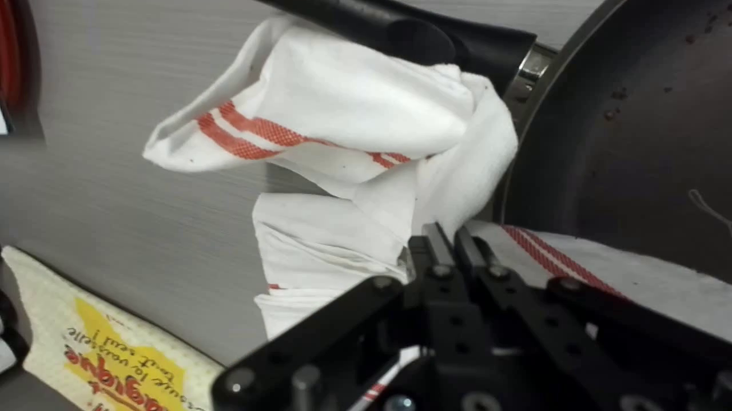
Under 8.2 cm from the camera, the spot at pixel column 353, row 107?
No
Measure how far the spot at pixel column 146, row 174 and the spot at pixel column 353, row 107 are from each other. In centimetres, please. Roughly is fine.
About 34 cm
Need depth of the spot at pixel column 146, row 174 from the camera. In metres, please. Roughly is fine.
About 0.45 m
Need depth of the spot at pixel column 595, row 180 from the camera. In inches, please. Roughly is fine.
About 10 in
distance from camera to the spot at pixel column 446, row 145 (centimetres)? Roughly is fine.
About 19 cm
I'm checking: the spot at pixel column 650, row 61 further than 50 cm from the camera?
No
